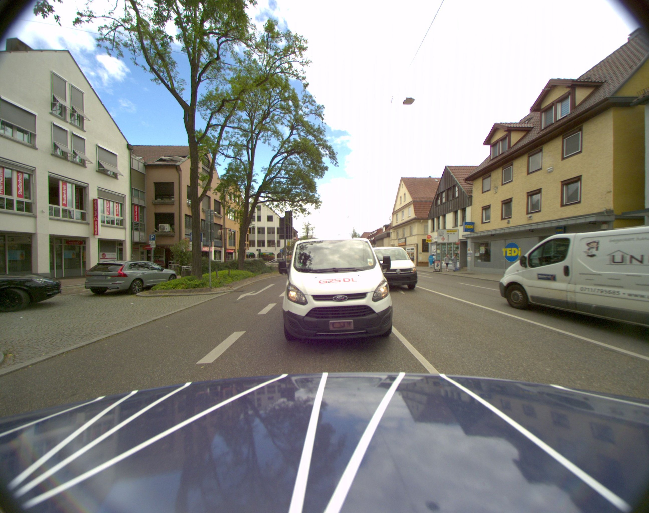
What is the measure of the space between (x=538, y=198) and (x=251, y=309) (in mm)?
18888

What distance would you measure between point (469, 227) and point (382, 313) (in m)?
21.4

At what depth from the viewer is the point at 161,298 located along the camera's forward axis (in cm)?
995

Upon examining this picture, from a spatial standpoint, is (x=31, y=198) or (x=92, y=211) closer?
(x=31, y=198)

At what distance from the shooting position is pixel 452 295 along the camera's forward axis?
8.87m

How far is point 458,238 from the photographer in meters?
20.7

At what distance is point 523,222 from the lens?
15906 millimetres

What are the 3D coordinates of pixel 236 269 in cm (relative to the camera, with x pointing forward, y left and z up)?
(1788, 699, -83)

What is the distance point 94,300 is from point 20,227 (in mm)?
9132

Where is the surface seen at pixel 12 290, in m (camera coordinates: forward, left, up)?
(7.40, 10.16, -1.03)

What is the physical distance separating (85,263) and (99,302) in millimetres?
15292

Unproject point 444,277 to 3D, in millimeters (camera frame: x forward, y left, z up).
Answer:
(17227, -8952, -1393)

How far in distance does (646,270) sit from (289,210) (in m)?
19.5

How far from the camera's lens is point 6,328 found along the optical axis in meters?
6.26

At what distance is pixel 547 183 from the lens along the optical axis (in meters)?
14.2

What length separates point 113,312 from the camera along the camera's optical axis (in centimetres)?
787

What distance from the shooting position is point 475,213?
21.1 meters

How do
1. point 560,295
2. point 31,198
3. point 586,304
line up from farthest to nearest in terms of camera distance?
point 31,198, point 560,295, point 586,304

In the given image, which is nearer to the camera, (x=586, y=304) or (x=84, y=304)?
(x=586, y=304)

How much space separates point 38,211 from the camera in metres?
14.1

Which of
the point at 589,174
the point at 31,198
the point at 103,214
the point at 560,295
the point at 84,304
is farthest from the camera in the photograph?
the point at 103,214

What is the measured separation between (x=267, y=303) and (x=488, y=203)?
20425 mm

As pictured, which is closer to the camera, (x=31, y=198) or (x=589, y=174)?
(x=589, y=174)
